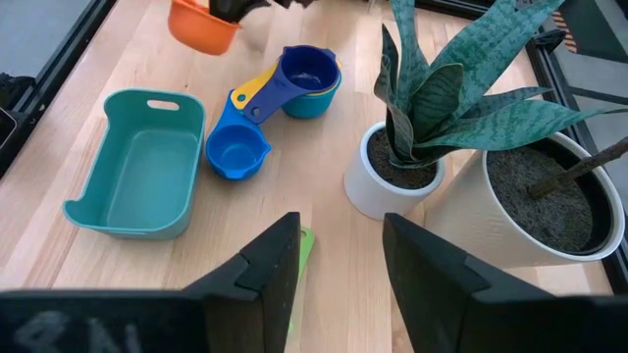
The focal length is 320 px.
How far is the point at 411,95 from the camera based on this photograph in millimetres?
268

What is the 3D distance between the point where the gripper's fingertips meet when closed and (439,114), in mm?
195

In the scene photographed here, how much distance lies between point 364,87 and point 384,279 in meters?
0.289

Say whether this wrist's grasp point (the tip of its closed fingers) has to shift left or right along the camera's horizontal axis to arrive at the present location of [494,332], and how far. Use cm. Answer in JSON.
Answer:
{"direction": "right", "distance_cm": 1.9}

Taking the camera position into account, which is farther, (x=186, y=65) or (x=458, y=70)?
(x=186, y=65)

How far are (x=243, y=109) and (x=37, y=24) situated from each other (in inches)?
13.19

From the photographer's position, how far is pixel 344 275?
34.4 centimetres

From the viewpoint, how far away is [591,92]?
2.492 m

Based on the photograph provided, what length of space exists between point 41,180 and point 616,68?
154.22 inches

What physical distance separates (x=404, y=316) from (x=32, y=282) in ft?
1.160

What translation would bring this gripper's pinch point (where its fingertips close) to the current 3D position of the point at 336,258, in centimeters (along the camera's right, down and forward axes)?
(1.7, 7.3, 24.2)

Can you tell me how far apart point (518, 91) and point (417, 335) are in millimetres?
237

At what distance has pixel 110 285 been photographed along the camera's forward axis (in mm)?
299

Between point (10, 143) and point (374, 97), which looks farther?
point (374, 97)

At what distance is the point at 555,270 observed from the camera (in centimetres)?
39.5

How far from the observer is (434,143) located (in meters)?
0.261

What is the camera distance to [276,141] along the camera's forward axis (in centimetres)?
41.2

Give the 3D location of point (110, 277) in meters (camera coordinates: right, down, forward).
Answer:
(-0.195, 0.097, 0.302)

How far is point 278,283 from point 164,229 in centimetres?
24.7

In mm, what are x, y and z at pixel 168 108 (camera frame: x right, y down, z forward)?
(-179, -85, 392)

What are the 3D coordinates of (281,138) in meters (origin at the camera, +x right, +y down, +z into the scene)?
(-0.040, -0.050, 0.415)

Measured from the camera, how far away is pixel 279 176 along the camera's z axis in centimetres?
38.8

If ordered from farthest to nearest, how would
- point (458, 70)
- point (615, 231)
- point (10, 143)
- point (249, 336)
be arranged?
point (10, 143), point (615, 231), point (458, 70), point (249, 336)

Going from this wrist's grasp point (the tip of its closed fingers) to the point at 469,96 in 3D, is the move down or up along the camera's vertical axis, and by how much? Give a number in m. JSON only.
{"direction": "up", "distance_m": 0.083}

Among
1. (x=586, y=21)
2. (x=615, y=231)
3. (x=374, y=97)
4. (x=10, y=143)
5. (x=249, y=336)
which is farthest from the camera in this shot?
(x=586, y=21)

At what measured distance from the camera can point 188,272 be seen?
0.317 metres
